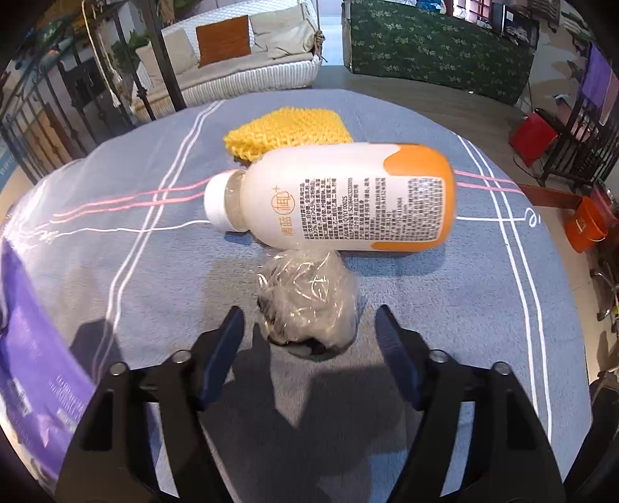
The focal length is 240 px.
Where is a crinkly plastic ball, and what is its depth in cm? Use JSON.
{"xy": [307, 305], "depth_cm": 11.1}
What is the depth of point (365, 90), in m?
1.377
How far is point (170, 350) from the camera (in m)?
0.121
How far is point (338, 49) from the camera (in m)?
1.667
